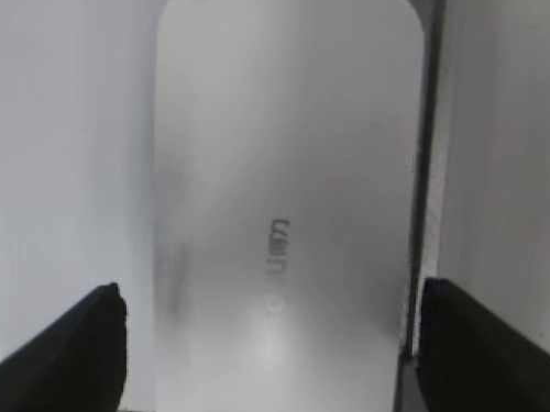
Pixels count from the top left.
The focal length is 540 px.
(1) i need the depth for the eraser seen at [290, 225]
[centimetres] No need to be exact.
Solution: about 13 cm
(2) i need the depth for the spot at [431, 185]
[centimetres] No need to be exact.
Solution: about 16 cm
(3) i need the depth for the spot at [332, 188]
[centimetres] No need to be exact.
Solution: about 13 cm
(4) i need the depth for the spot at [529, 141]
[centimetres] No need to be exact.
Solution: about 16 cm
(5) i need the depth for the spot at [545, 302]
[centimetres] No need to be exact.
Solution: about 16 cm
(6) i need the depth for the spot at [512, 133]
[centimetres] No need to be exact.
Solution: about 16 cm
